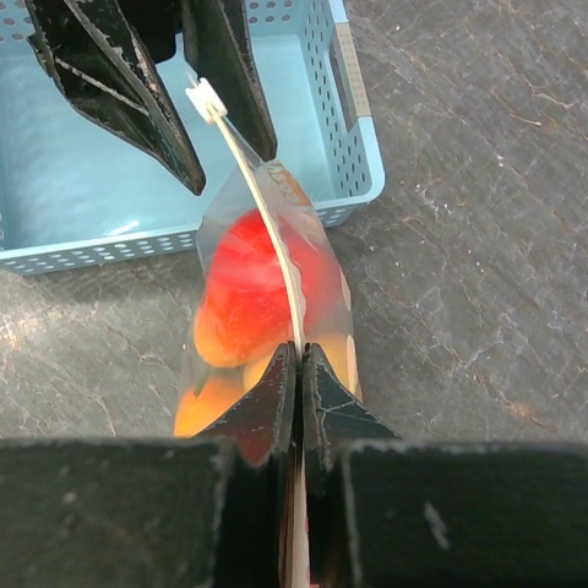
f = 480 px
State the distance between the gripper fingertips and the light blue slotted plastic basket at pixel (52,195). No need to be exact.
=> roughly 13 inches
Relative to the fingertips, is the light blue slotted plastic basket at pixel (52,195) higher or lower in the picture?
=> higher
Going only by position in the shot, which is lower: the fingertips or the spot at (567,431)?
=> the spot at (567,431)
